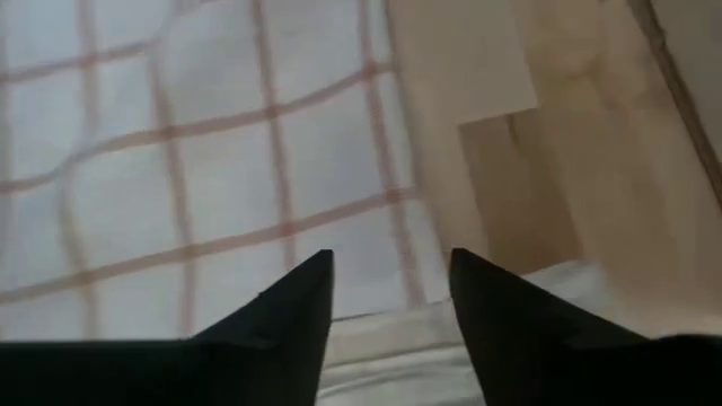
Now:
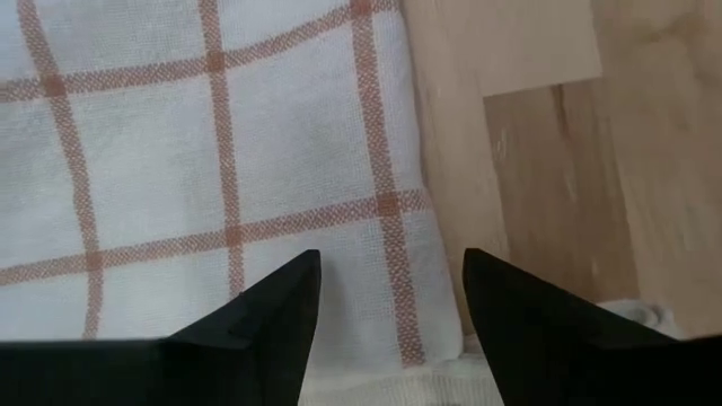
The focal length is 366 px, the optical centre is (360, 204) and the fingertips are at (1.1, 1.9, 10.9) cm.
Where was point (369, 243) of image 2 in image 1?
[381, 223]
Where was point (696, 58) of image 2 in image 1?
[603, 89]
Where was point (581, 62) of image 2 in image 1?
[522, 97]
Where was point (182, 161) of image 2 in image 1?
[251, 180]
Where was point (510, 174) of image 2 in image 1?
[480, 176]
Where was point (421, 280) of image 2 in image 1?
[419, 248]
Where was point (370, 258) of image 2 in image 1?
[382, 235]
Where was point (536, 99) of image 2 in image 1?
[495, 125]
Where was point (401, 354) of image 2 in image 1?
[406, 297]
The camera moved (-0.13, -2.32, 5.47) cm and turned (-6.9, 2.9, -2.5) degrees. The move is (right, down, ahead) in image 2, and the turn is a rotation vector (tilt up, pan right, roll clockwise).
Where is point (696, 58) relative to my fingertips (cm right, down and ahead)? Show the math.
Same point in image 1: (603, 89)
Lens distortion: small
Without the rotation = (603, 89) rotated by (6.9, -2.9, 2.5) degrees = (593, 54)
Disparity in x = 593 - 696 = -103 px
Pixels from centre = 593 - 360 = 233 px
Depth = (focal length * move right - pixels from centre * move ahead) / disparity = (366 * (-0.13) - 233 * 5.47) / (-103) = (-47.58 - 1274.51) / (-103) = -1322.09 / (-103) = 12.8 cm
Right of the camera ~ 11.9 cm
Down from the camera ~ -5.2 cm
Offset = (right, down, depth) - fingertips = (11.9, -5.2, 12.8) - (1.1, 1.9, 10.9) = (10.8, -7.1, 1.9) cm
Between the fingers? no
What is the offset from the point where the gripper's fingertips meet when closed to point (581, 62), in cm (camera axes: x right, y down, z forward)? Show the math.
Same point in image 1: (522, 97)
Lens distortion: small
Without the rotation = (522, 97) rotated by (6.9, -2.9, 2.5) degrees = (512, 57)
Disparity in x = 512 - 581 = -69 px
Pixels from centre = 512 - 360 = 152 px
Depth = (focal length * move right - pixels from centre * move ahead) / disparity = (366 * (-0.13) - 152 * 5.47) / (-69) = (-47.58 - 831.44) / (-69) = -879.02 / (-69) = 12.7 cm
Right of the camera ~ 7.8 cm
Down from the camera ~ -5.0 cm
Offset = (right, down, depth) - fingertips = (7.8, -5.0, 12.7) - (1.1, 1.9, 10.9) = (6.7, -6.9, 1.8) cm
Between the fingers? no
